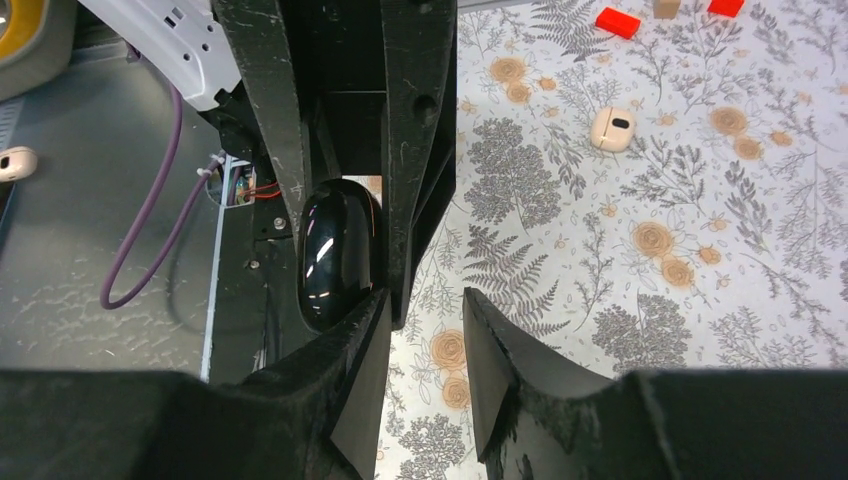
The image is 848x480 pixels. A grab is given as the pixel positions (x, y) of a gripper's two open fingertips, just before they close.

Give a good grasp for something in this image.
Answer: [[147, 185], [162, 228]]

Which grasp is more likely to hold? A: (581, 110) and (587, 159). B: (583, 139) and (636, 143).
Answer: B

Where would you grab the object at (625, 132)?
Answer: [[581, 132], [638, 135]]

